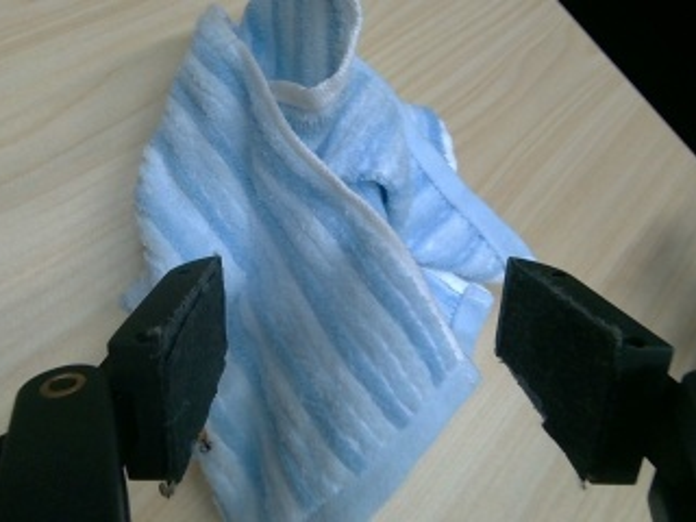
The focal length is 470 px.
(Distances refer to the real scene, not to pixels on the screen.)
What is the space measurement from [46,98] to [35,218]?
0.055 metres

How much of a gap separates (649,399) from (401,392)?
8.0 centimetres

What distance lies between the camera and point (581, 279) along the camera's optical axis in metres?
0.272

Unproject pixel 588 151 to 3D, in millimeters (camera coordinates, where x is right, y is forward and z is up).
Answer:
(153, 309, 70)

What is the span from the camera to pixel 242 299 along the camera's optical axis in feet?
0.532

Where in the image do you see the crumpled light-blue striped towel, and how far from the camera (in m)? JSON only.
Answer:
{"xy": [329, 270], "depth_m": 0.148}

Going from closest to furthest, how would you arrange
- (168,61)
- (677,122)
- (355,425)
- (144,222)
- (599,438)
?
1. (599,438)
2. (355,425)
3. (144,222)
4. (168,61)
5. (677,122)

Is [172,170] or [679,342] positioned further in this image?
[679,342]

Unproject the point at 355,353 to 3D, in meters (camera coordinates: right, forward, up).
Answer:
(0.002, 0.142, -0.028)

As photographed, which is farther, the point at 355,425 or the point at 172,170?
the point at 172,170

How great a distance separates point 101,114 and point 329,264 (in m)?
0.130

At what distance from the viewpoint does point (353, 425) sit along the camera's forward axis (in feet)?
0.453

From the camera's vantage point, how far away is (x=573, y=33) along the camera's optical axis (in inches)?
13.51

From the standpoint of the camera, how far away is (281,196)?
15.8 centimetres

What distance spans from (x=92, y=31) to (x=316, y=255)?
0.523 ft

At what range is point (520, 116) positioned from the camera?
29.7cm

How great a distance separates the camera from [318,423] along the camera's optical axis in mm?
139

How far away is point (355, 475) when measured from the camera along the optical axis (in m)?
0.137
